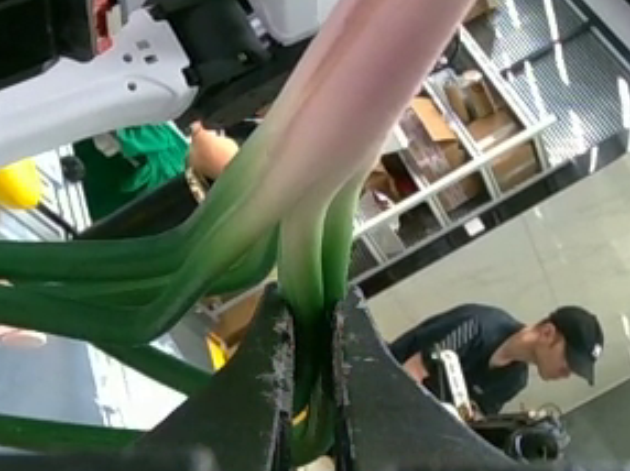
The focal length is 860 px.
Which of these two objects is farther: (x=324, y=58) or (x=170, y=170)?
(x=170, y=170)

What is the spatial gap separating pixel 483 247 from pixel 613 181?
87.2 cm

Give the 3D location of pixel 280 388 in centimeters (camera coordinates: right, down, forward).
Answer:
(-0.4, 1.7, 9.9)

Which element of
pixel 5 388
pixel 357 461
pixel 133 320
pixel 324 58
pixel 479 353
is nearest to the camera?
pixel 357 461

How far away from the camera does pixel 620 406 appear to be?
5.393 meters

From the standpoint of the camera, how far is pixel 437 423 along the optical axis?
0.087 meters

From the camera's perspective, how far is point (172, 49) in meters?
0.543

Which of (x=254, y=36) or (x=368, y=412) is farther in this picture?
(x=254, y=36)

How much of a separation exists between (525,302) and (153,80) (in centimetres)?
502.2

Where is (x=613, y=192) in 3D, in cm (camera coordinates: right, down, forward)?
(179.6, -27.2, 513.6)

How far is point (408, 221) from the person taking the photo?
5281 millimetres

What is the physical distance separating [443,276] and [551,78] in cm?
138.4

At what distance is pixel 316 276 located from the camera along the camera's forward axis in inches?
5.30

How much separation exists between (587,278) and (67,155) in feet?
14.965

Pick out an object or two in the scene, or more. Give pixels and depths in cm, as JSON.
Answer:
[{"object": "green stalks", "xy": [56, 265], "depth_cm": 16.0}]

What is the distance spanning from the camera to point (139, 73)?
523 mm

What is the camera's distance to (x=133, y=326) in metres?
0.152

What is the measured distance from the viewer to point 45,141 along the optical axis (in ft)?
1.657
